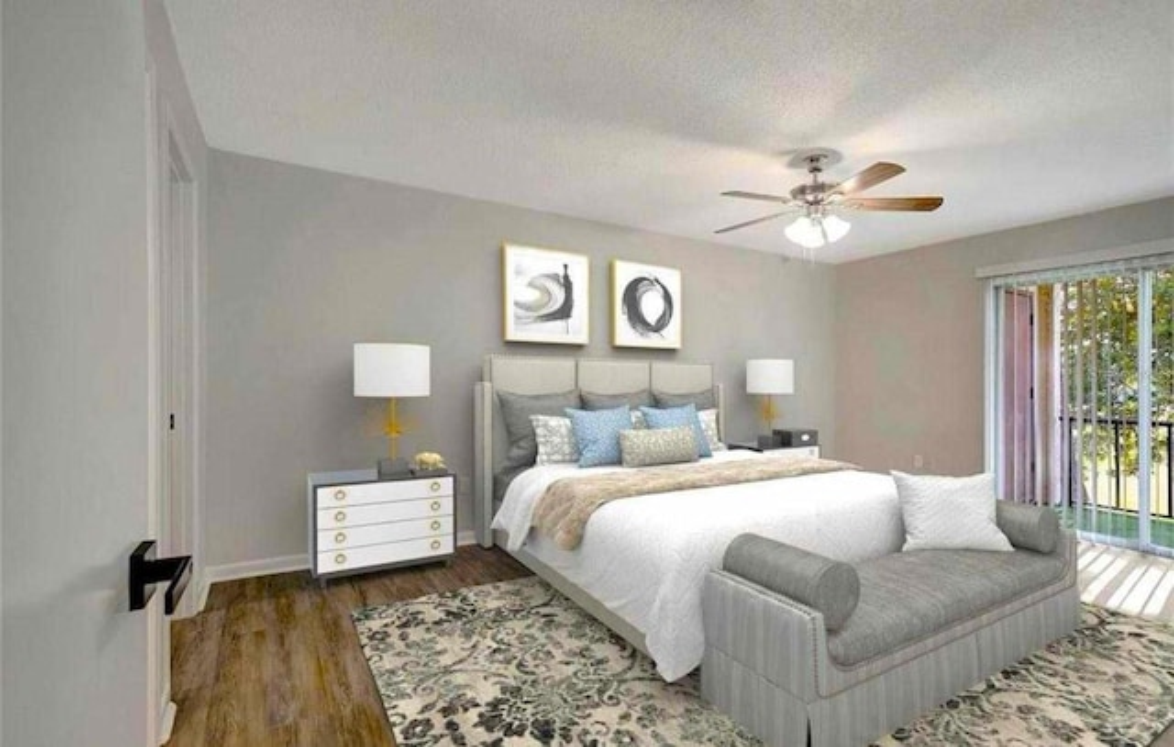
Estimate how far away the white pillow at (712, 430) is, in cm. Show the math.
Opposite edges: (707, 408), (716, 451)
Real size ~ 34.2 cm
Size in the image = sqrt((716 - 707)**2 + (451 - 408)**2) = 44 px
Focal length ~ 550 px
Depth = focal length * real size / size in the image = 550 * 34.2 / 44 = 427.5 cm
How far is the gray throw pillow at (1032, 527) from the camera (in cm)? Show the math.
Opposite edges: (996, 524), (1061, 524)
Real size ~ 29.0 cm
Size in the image = 1061 - 996 = 65 px
Depth = focal length * real size / size in the image = 550 * 29.0 / 65 = 245.4 cm
